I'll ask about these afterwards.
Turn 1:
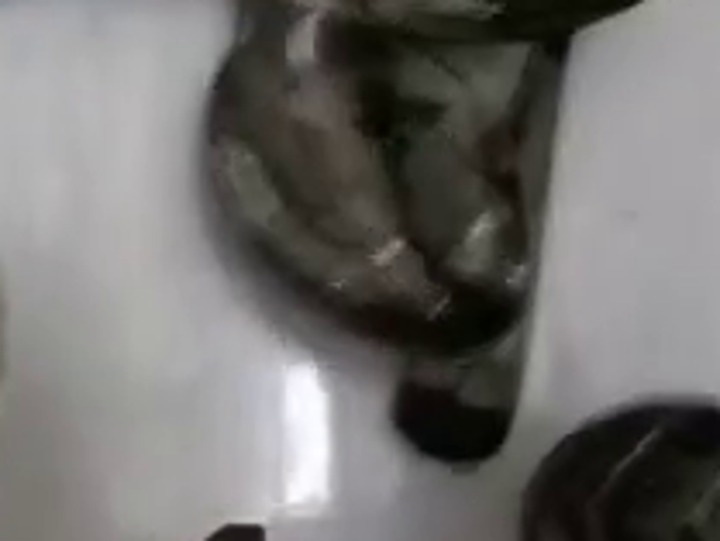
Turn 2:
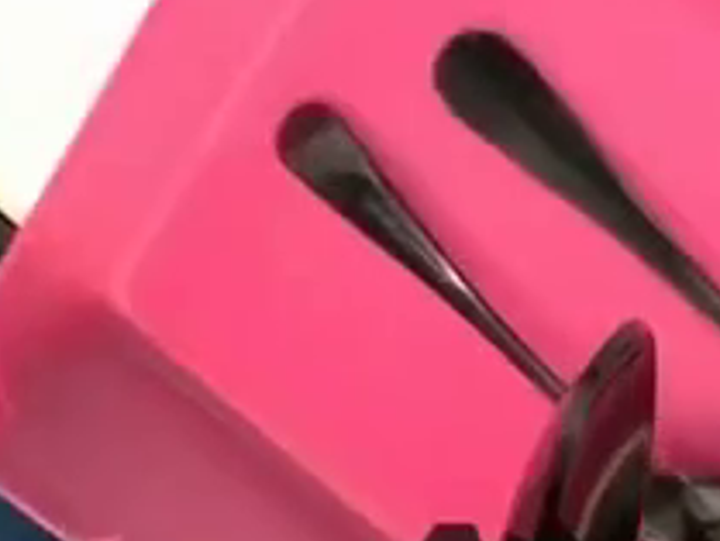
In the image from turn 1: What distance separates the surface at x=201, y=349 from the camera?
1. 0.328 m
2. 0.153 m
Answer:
2. 0.153 m
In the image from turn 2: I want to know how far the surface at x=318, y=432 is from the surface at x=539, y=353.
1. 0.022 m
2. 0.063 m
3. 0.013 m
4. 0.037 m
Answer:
2. 0.063 m
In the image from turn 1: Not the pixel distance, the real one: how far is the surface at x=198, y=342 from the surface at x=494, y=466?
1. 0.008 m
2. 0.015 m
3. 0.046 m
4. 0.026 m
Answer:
3. 0.046 m
